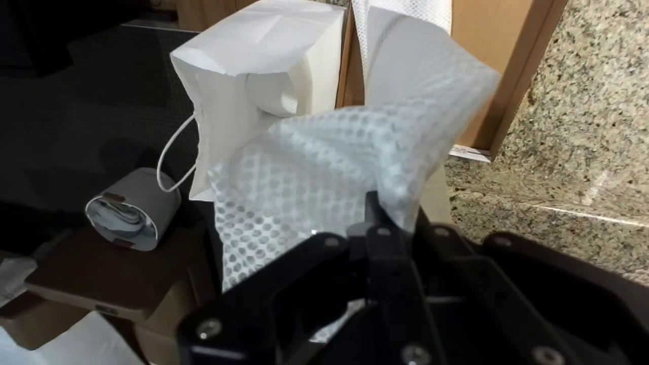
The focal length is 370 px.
the basket camera range ... 1.89m.
width of the basket in scene ... 0.49m.
